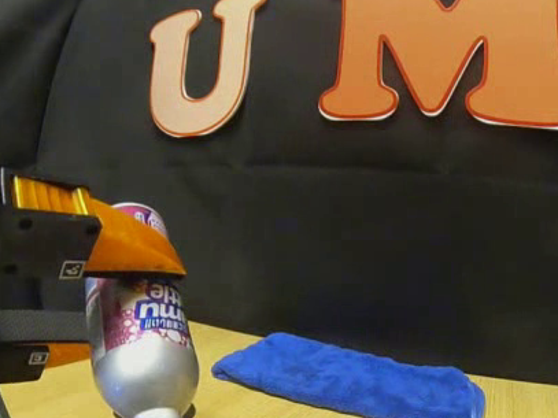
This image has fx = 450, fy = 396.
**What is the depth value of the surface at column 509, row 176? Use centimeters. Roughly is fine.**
Roughly 50 centimeters

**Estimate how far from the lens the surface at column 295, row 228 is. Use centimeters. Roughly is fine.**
Roughly 69 centimeters

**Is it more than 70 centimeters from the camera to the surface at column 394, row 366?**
No

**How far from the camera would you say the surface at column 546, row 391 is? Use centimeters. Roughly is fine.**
Roughly 46 centimeters

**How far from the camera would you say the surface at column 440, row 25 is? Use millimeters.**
Roughly 538 millimeters

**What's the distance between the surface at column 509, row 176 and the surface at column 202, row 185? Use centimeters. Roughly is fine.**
Roughly 52 centimeters

